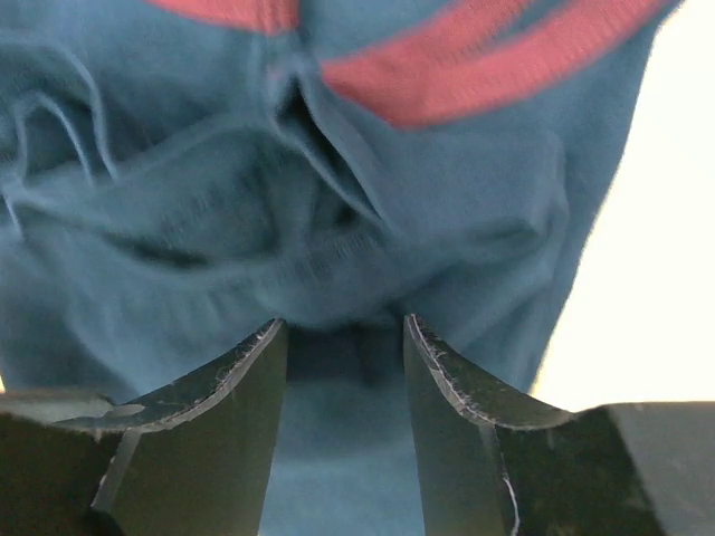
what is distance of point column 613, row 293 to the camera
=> 16.8 cm
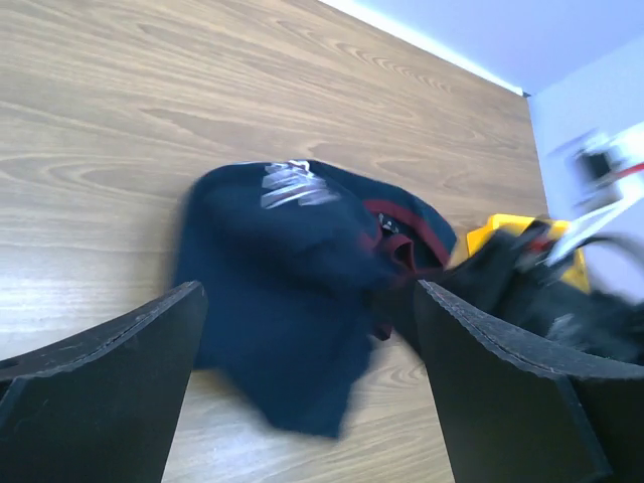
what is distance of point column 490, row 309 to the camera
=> 22.2 cm
